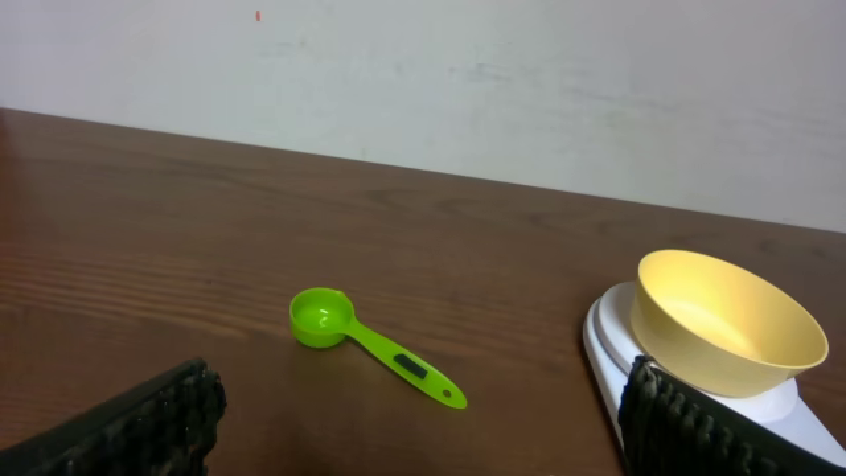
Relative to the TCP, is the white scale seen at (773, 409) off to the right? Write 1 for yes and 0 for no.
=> 1
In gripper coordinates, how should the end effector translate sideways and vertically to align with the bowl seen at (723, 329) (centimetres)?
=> right by 23.1 / down by 13.7
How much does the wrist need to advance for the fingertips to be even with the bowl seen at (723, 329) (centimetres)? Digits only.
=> 19.5
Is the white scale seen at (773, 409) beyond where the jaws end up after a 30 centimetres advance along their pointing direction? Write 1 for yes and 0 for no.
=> 0
